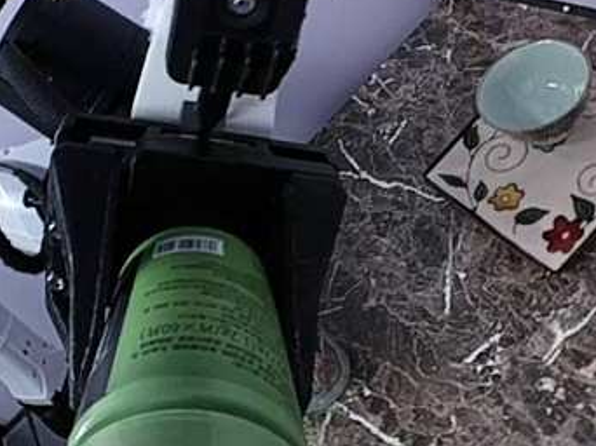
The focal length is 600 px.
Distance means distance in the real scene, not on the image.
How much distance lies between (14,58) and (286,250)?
15.8cm

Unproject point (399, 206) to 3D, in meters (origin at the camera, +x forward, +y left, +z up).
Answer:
(0.649, -0.112, 0.018)

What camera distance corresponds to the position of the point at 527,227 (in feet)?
1.699

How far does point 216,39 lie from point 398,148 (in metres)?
0.564

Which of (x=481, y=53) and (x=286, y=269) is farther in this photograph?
(x=481, y=53)

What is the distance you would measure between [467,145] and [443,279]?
154 millimetres

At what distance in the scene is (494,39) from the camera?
714mm

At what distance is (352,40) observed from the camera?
0.850m

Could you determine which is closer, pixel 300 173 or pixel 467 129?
pixel 300 173

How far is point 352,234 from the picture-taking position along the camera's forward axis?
2.195 feet

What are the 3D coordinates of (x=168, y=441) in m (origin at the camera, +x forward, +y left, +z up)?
(0.088, 0.020, -0.035)

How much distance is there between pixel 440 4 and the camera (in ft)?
2.718

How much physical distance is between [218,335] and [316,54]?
76.0 centimetres

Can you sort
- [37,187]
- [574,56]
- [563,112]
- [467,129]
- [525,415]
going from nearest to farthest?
1. [37,187]
2. [525,415]
3. [563,112]
4. [574,56]
5. [467,129]

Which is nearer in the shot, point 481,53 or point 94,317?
point 94,317

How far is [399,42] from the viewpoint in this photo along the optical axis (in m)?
0.897

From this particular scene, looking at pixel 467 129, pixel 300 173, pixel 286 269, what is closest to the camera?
pixel 286 269

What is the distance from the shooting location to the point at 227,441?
0.091 metres

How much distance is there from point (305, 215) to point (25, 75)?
0.152 m

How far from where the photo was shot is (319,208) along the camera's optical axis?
0.623 feet

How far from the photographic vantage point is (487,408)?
1.495ft

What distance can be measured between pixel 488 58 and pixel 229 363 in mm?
676

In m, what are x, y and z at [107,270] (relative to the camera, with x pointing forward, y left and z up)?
(0.154, 0.051, -0.013)
